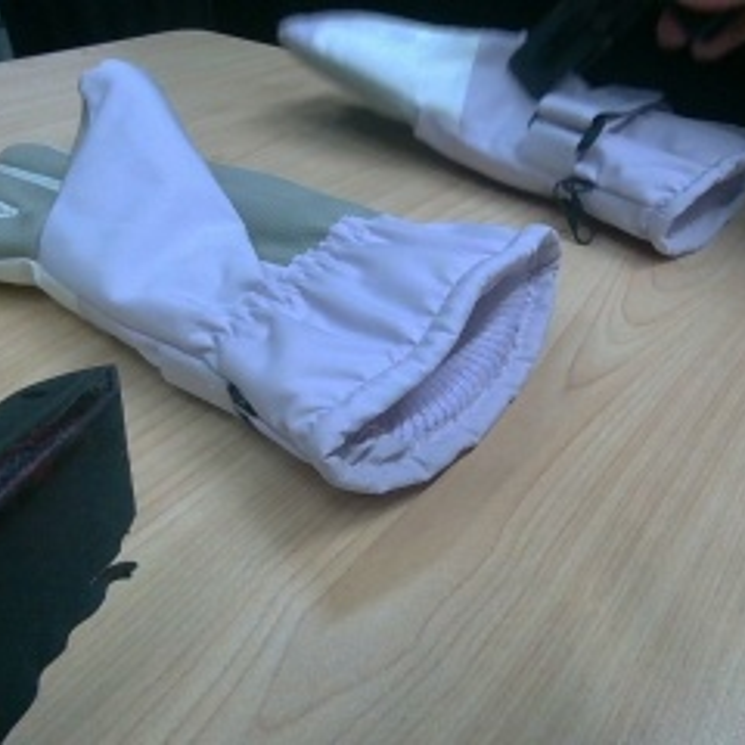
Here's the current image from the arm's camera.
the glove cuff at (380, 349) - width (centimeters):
7
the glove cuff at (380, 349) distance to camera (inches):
6
